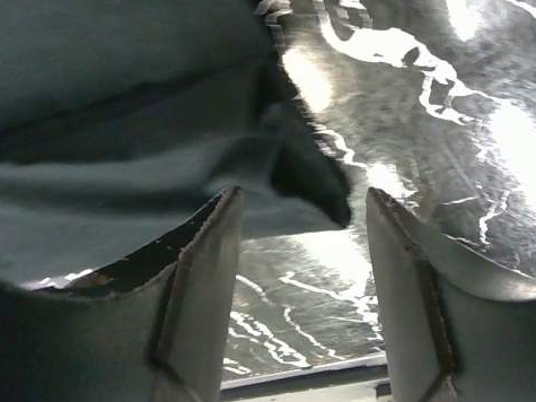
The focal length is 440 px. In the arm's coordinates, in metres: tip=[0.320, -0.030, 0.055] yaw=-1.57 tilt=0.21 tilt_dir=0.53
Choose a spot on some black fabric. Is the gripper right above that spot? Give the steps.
Black fabric: at (116, 90)
Going straight down, the gripper lands at: (316, 113)
Offset right in the picture ~ -0.083 m
Offset up in the picture ~ 0.010 m
Picture right, in the arm's axes = (cos(yaw), sin(yaw)) = (cos(-1.57), sin(-1.57)) = (0.001, -1.000)
Picture up, in the arm's axes = (-sin(yaw), cos(yaw)) = (1.000, 0.001)
Move = offset right * picture right + offset up * picture up = -0.083 * (0.001, -1.000) + 0.010 * (1.000, 0.001) = (0.010, 0.083) m
New position = tip + move = (0.320, -0.030) + (0.010, 0.083) = (0.330, 0.053) m
Length of the move = sqrt(0.010**2 + 0.083**2) = 0.084 m
Lined up (within 0.02 m)? 0.084 >= 0.02, so no
